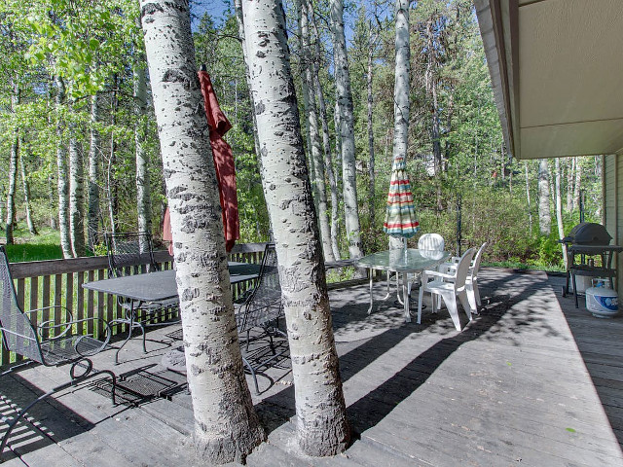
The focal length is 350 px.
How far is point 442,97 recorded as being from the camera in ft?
49.1

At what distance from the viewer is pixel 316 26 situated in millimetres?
8859

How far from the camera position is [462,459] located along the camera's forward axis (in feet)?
5.97

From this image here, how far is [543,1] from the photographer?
154 cm

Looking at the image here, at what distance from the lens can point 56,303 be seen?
11.5 feet

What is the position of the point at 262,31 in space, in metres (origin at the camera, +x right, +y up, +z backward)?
(-0.24, 1.00, -1.74)

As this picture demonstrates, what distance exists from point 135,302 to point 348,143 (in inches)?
192

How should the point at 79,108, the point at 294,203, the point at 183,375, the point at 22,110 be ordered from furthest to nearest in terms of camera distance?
the point at 79,108 → the point at 22,110 → the point at 183,375 → the point at 294,203

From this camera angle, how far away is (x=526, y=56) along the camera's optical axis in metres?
2.14

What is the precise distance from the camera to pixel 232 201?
2.78m

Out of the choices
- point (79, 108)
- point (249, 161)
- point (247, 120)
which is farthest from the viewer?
point (247, 120)

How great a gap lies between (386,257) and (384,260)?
0.96 ft

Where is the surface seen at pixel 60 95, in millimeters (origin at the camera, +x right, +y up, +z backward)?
(-5907, 3246, -8320)

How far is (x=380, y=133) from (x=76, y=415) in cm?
1647

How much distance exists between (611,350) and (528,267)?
5.17 metres

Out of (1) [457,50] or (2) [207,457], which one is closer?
(2) [207,457]

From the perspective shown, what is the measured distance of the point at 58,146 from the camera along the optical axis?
680cm

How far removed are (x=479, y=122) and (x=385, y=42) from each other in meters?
6.77

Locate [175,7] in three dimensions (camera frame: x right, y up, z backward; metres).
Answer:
(-0.67, 1.12, -1.75)

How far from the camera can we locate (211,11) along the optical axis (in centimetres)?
963

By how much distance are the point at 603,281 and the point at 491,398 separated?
4664mm

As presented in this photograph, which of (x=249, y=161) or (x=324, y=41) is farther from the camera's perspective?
(x=324, y=41)
